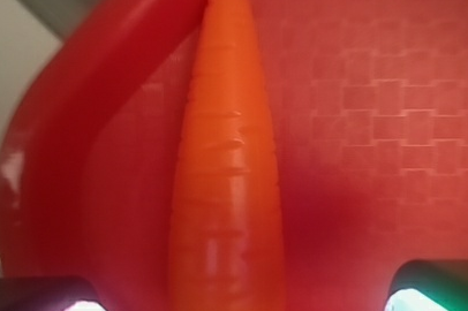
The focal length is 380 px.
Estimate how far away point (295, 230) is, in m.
0.11
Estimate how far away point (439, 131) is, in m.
0.11
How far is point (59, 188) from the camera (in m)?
0.11
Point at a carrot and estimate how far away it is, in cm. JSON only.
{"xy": [226, 250], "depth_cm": 9.1}
